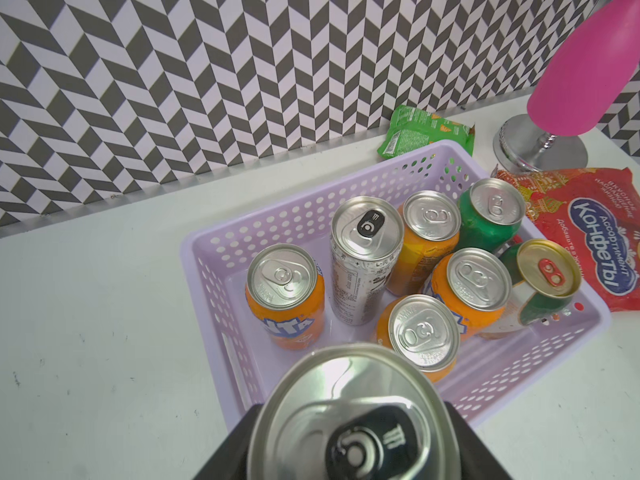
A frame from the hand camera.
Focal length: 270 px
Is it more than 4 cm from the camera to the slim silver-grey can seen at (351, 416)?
yes

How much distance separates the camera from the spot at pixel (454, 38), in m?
I'd estimate 0.411 m.

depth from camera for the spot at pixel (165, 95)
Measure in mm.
The spot at pixel (165, 95) sits about 337 mm away.

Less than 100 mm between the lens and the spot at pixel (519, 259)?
no

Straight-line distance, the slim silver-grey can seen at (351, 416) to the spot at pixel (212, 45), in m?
Roughly 0.367 m.

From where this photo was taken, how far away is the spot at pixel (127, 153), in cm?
That's 37.4 cm.

